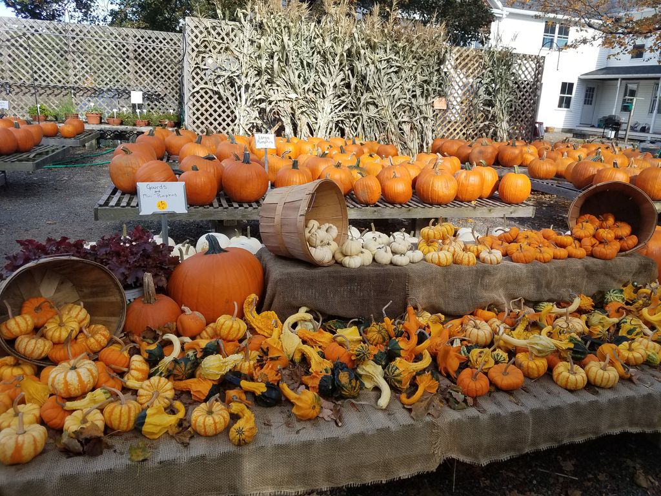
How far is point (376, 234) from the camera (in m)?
3.123
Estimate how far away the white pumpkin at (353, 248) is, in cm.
276.6
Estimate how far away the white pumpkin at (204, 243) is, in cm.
340.2
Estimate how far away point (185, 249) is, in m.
3.285
